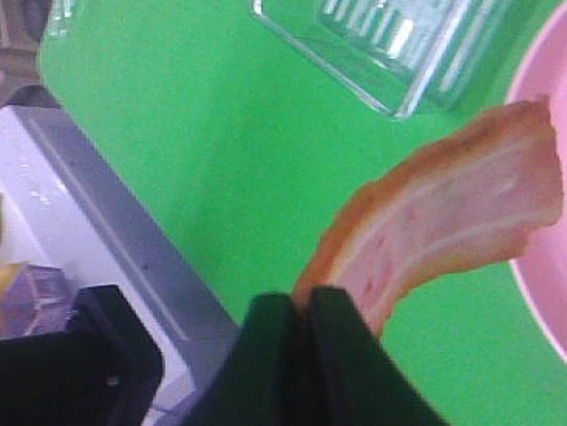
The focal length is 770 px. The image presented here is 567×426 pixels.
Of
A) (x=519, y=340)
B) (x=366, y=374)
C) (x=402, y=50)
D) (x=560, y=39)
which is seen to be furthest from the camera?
(x=402, y=50)

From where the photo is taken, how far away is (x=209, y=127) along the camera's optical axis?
1.804 ft

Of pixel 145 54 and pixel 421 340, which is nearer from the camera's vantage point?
pixel 421 340

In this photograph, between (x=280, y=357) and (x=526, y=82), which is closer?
(x=280, y=357)

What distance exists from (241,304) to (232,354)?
0.436 meters

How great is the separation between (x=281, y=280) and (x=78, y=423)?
19.6cm

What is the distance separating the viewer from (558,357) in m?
0.369

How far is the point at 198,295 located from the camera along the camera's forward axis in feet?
4.191

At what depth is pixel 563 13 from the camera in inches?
12.76

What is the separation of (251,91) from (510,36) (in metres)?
0.194

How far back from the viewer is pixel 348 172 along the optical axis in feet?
1.497

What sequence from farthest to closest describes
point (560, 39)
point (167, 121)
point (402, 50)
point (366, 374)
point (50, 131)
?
point (50, 131), point (167, 121), point (402, 50), point (560, 39), point (366, 374)

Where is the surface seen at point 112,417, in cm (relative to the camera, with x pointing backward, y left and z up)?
(-58.5, 12.6, -14.9)

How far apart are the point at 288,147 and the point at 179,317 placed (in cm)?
78.2

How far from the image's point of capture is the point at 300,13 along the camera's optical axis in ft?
1.558

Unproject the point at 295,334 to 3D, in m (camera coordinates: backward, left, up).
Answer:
(-0.107, -0.002, -0.016)

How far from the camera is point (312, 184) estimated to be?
479 mm

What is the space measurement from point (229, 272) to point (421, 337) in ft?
0.533

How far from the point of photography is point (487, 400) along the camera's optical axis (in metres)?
0.397

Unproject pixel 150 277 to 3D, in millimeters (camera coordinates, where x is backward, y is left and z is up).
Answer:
(-1246, 212, -101)

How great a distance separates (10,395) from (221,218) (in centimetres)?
18.4

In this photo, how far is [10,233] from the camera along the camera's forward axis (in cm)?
127.4

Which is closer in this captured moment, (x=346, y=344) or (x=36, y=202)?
(x=346, y=344)
